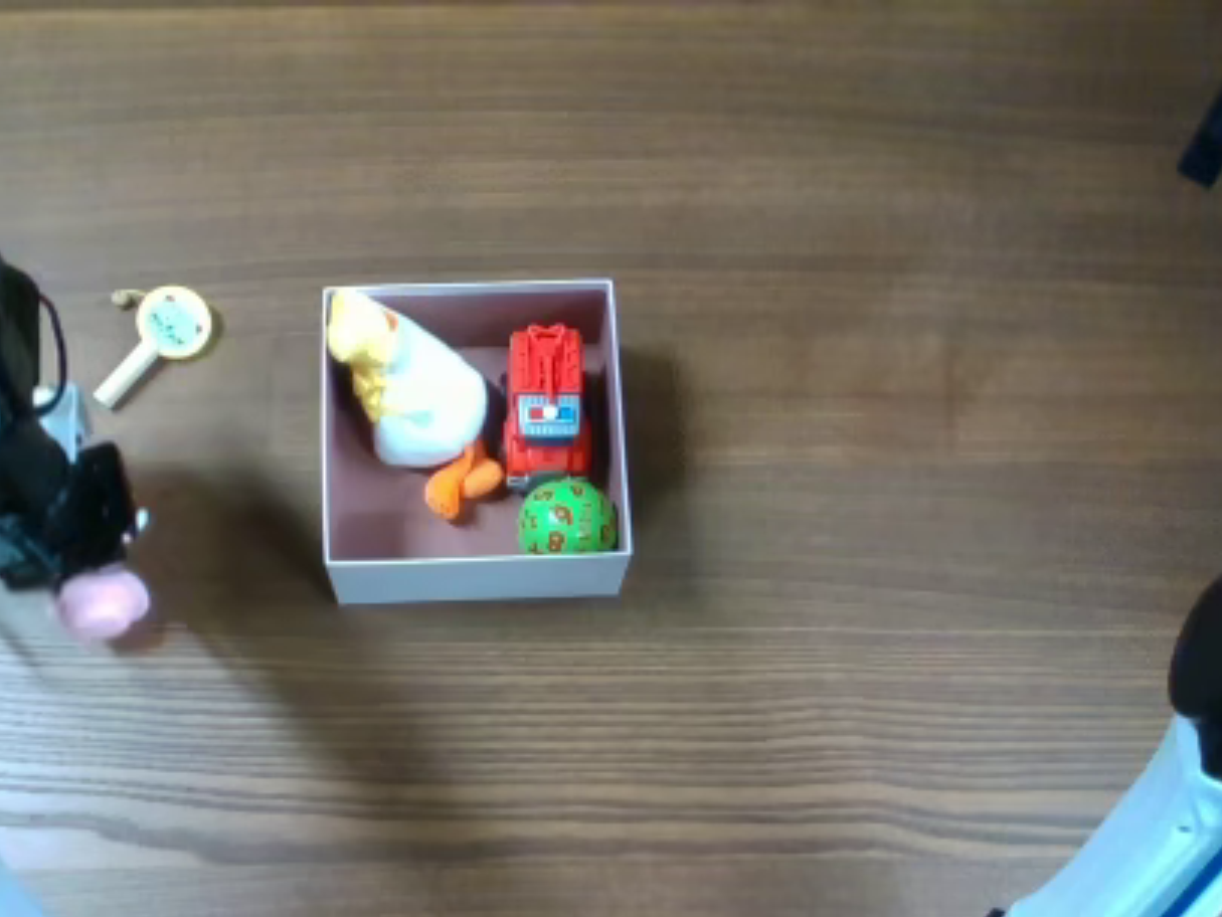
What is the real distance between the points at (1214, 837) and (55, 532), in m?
0.604
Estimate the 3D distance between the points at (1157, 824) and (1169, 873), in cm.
2.4
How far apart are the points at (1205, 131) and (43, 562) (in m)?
0.675
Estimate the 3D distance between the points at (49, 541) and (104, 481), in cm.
4.9
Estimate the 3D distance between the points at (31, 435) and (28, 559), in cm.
9.4
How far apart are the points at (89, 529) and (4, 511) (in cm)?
5.5
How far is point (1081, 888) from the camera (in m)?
0.638
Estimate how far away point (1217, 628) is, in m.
0.543
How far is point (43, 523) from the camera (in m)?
0.780
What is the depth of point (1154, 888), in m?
0.598
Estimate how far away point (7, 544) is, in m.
0.803
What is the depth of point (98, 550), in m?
0.820
